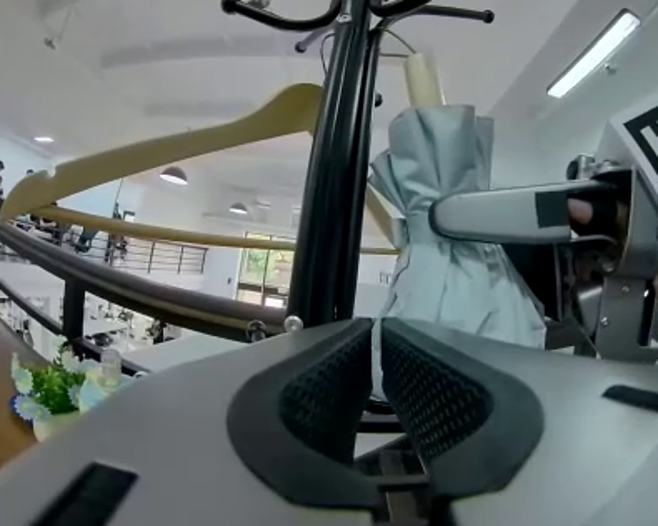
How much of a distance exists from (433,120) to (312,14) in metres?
3.059

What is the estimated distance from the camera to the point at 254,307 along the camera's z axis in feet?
1.710

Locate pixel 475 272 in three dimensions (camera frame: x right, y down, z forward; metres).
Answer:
(0.084, 0.009, 0.133)

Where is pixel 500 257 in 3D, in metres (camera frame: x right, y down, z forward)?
(0.103, 0.001, 0.132)

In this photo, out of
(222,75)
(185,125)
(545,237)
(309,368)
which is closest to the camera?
(309,368)

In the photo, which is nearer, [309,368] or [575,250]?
[309,368]

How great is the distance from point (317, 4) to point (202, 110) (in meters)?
3.161

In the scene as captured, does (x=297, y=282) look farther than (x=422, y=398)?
Yes

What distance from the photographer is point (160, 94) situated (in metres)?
3.499

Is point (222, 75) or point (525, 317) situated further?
point (222, 75)

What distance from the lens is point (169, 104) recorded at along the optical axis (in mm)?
3746

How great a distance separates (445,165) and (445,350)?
108mm

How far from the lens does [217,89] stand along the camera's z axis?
340.4 centimetres

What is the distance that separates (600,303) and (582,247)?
45 mm

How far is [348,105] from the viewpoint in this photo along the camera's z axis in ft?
0.514

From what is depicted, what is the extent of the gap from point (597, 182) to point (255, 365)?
0.574ft

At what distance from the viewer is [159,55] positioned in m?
2.625

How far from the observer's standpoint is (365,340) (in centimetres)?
11.1

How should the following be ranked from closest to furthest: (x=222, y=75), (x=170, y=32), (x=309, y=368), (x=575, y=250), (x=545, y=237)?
1. (x=309, y=368)
2. (x=545, y=237)
3. (x=575, y=250)
4. (x=170, y=32)
5. (x=222, y=75)

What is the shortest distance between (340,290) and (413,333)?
0.070 m

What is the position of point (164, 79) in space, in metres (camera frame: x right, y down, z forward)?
(-2.859, -2.757, 3.137)

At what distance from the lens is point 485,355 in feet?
0.237

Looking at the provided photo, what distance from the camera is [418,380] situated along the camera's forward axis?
8.8 centimetres
